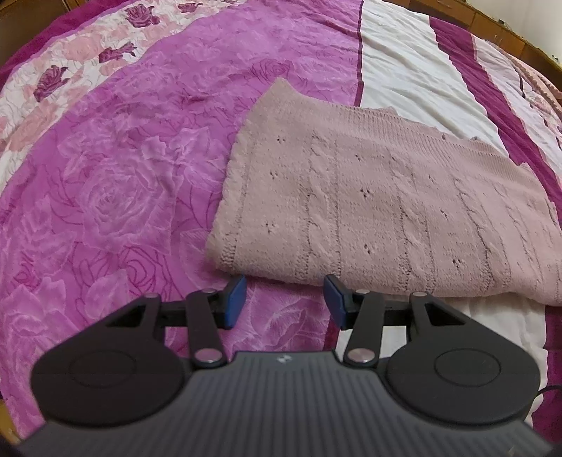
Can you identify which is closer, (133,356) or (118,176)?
(133,356)

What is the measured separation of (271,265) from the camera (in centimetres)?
16.2

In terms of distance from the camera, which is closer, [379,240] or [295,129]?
[379,240]

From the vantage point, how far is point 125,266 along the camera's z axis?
16.2 centimetres

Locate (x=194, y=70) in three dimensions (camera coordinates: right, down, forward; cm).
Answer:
(-13.5, -22.0, 33.0)

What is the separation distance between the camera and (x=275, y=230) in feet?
0.565

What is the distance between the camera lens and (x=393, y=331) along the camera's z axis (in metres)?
0.154

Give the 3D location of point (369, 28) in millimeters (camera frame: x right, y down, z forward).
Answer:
(236, -525, 558)

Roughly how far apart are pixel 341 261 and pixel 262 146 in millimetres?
122

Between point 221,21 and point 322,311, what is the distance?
654 mm

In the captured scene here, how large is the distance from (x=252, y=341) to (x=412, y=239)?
0.438 ft

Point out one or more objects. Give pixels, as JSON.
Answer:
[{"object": "plain white band", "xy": [397, 70]}]

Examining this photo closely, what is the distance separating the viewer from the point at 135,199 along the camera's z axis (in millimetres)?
194

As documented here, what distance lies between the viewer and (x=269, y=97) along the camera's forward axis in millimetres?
259

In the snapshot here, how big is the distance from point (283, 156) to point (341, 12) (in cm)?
69.9

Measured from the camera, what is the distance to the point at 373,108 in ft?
0.966

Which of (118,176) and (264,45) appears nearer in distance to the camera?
(118,176)

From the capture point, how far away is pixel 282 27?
0.490m
